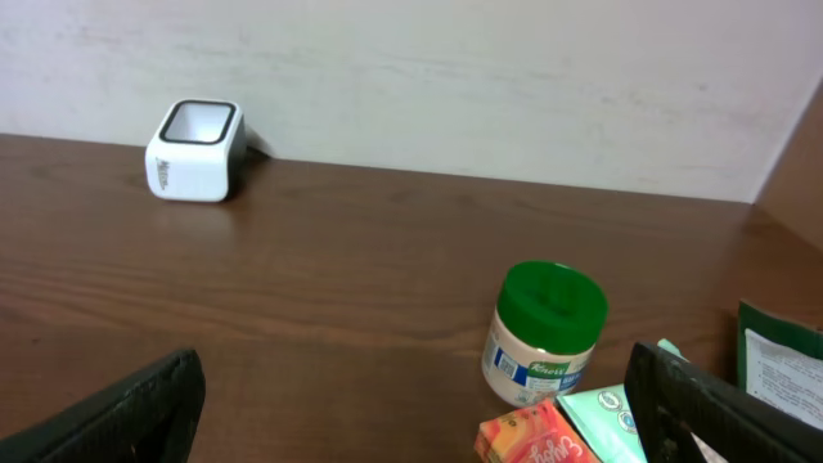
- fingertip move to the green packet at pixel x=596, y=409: Right: 118 millimeters; down: 140 millimeters; forward: 120 millimeters.
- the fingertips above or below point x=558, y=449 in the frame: Above.
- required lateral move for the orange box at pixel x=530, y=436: Right.
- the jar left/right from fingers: Right: 88 millimeters.
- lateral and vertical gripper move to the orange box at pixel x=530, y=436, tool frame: Right: 69 millimeters; down: 133 millimeters.
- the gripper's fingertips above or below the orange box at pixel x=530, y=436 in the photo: Above.
